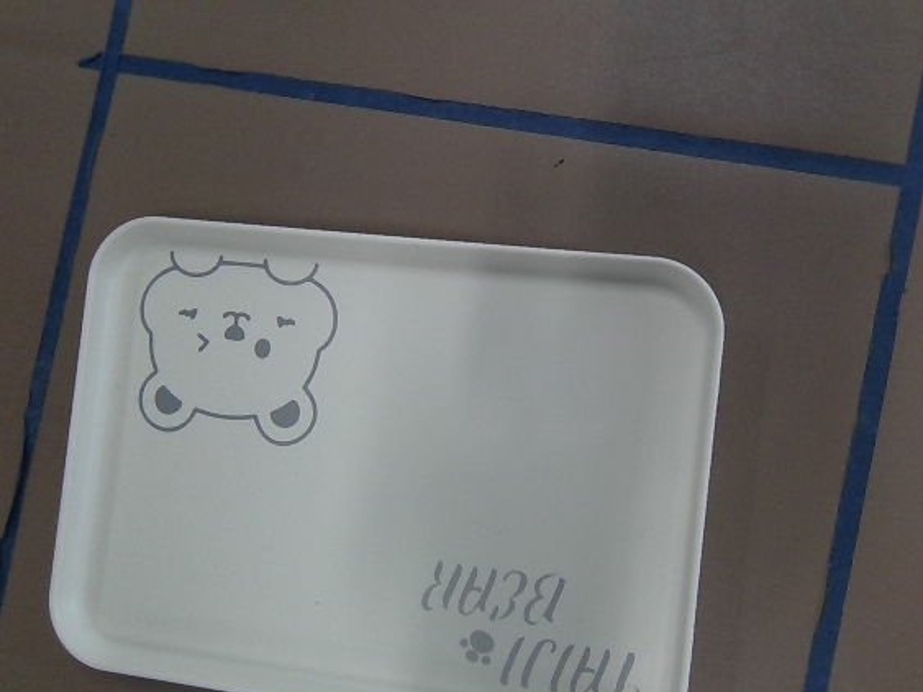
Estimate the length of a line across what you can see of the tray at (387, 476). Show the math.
Actual span: about 31.1 cm
Opposite edges: (68, 444), (702, 514)
Apparent span = sqrt((702 - 68)^2 + (514 - 444)^2) = 638 px
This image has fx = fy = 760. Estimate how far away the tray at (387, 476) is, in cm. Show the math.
Distance from the camera = focal length * actual span / apparent span = 760 * 31.1 / 638 = 37.0 cm
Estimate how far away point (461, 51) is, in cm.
37.0
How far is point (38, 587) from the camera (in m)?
0.386
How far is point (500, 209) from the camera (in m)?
0.363
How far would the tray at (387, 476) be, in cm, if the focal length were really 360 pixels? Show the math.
Distance from the camera = focal length * actual span / apparent span = 360 * 31.1 / 638 = 17.5 cm
